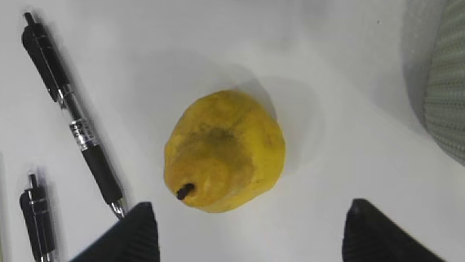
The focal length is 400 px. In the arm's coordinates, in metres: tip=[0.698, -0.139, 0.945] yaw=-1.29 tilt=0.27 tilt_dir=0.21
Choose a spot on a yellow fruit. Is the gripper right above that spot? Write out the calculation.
Yellow fruit: at (224, 151)
Going straight down, the gripper lands at: (242, 152)
Offset right in the image ≈ -0.009 m
Offset up in the image ≈ 0.002 m
Image right, in the arm's axes = (cos(yaw), sin(yaw)) = (cos(-1.29), sin(-1.29)) = (0.277, -0.961)
Image up, in the arm's axes = (-sin(yaw), cos(yaw)) = (0.961, 0.277)
Move = offset right × image right + offset up × image up = -0.009 × (0.277, -0.961) + 0.002 × (0.961, 0.277) = (-0.001, 0.009) m
Target = tip + move = (0.698, -0.139) + (-0.001, 0.009) = (0.697, -0.130) m
Length of the move = √((-0.001)² + 0.009²) = 0.009 m
Lined up (within 0.02 m)? 0.009 < 0.02, so yes
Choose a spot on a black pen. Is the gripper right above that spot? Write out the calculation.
Black pen: at (36, 41)
Going straight down, the gripper lands at: (242, 152)
Offset right in the image ≈ -0.128 m
Offset up in the image ≈ 0.058 m
Image right, in the arm's axes = (cos(yaw), sin(yaw)) = (cos(-1.29), sin(-1.29)) = (0.277, -0.961)
Image up, in the arm's axes = (-sin(yaw), cos(yaw)) = (0.961, 0.277)
Move = offset right × image right + offset up × image up = -0.128 × (0.277, -0.961) + 0.058 × (0.961, 0.277) = (0.020, 0.139) m
Target = tip + move = (0.698, -0.139) + (0.020, 0.139) = (0.718, 0.000) m
Length of the move = √(0.020² + 0.139²) = 0.140 m
Lined up (within 0.02 m)? 0.140 ≥ 0.02, so no
